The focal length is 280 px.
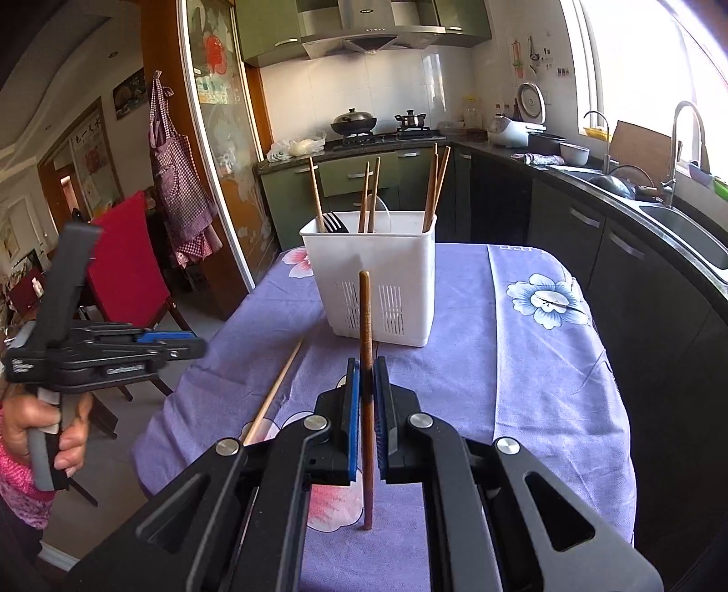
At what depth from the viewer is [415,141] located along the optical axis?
155.2 centimetres

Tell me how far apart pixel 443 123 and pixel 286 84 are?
1311 mm

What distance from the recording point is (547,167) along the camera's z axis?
79.5 centimetres

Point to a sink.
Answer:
(683, 219)

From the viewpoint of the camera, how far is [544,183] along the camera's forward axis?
30.68 inches

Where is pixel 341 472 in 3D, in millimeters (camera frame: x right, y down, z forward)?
(-6, 47, 66)

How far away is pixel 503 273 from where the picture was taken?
451 millimetres

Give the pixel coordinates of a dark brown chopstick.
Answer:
[365, 310]

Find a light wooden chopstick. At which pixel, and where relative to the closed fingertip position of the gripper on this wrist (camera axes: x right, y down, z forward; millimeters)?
(275, 389), offset (-109, 74, 197)

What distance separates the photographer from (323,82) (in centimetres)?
169.1

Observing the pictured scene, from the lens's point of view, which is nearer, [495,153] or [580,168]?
[580,168]

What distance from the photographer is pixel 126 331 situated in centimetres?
18.9

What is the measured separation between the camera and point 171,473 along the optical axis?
0.231 metres

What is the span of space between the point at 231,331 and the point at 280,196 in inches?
59.86

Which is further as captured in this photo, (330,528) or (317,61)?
(317,61)

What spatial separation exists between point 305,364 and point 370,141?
175.8 cm

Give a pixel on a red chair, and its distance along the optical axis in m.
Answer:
[123,260], 0.869 m

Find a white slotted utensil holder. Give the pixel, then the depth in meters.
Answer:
(378, 264), 0.287 meters

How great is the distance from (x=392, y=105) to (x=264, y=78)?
42.23 inches

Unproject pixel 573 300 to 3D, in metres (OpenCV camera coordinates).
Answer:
(0.339, -0.001, 0.356)

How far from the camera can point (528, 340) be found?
324 millimetres

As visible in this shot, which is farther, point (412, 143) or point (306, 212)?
point (306, 212)
